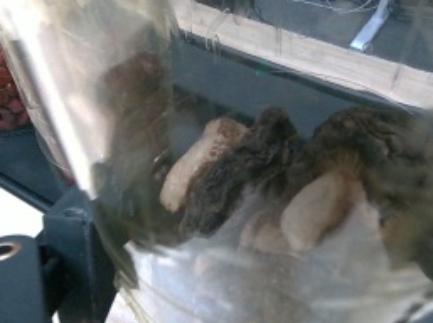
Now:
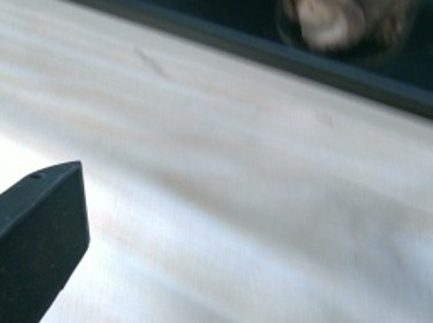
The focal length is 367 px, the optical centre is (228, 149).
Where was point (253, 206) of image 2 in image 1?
out of view
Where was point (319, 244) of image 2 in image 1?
out of view
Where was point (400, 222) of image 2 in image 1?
out of view
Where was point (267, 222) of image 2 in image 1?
out of view
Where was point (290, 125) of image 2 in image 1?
out of view
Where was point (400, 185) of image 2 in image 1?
out of view
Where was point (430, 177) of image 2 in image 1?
out of view
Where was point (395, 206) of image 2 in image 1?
out of view
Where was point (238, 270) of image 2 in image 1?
out of view
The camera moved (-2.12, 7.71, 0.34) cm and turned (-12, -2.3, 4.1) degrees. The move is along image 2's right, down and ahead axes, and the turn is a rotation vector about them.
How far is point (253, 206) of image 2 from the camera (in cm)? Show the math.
Same point in image 1: out of view, so can't triangulate
Depth by eye ≈ 14.5 cm
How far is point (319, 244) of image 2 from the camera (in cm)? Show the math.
Same point in image 1: out of view, so can't triangulate
Depth by eye ≈ 13.6 cm
